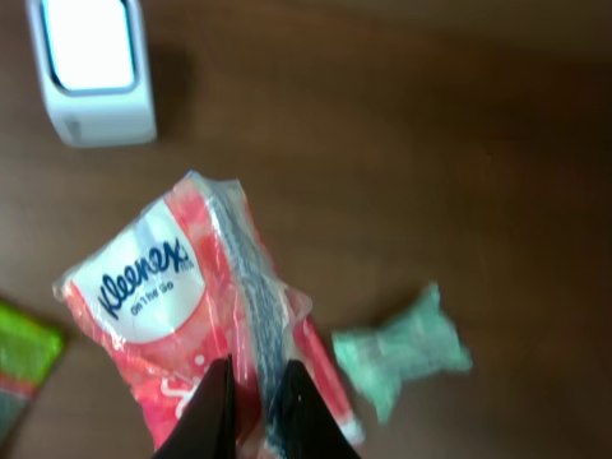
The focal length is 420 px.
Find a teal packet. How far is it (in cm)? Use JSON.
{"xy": [390, 355], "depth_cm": 39.3}
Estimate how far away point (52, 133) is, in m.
0.404
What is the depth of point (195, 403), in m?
0.071
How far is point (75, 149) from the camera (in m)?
0.405
